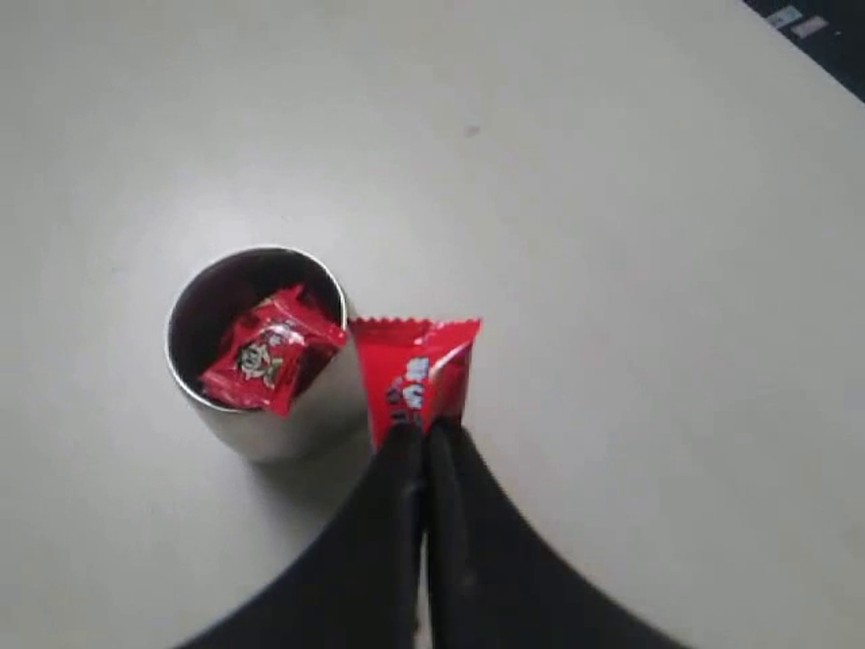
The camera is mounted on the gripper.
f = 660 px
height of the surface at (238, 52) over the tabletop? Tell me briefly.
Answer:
It's 0 centimeters up.
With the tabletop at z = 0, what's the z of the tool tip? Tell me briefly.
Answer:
The drop is 17 centimeters.
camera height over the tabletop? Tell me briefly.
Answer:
The camera is at 29 centimeters.
